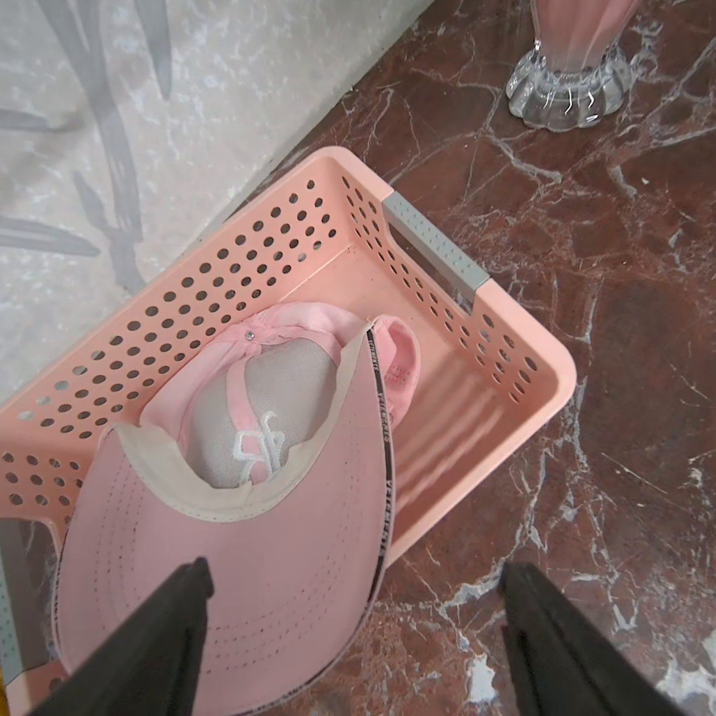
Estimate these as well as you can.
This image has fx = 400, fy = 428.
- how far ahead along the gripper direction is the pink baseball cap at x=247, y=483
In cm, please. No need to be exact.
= 11
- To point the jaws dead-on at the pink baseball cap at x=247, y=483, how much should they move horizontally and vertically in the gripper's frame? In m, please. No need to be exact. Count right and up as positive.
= -0.06, -0.08
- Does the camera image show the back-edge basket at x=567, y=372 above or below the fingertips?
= above
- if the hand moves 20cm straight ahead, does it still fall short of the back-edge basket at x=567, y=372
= no
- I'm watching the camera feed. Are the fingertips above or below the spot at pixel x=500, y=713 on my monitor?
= above
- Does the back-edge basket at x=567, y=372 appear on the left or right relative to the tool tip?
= right
